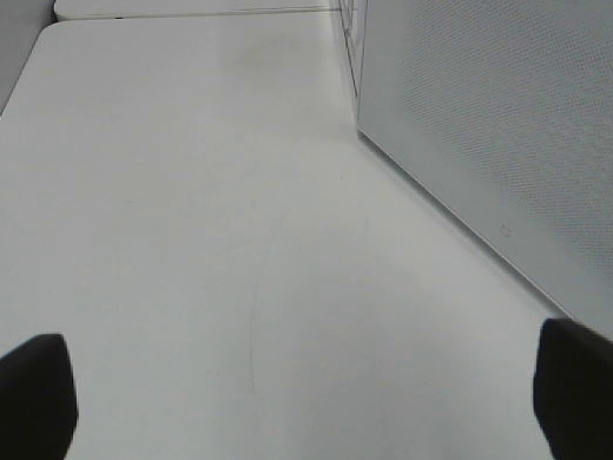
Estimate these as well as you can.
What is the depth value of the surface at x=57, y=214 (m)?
0.484 meters
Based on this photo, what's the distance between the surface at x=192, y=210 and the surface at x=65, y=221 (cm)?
10.4 centimeters
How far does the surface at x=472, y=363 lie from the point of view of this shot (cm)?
39.1 centimeters
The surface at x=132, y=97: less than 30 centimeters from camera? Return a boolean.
false
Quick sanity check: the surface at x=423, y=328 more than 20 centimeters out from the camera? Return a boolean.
true
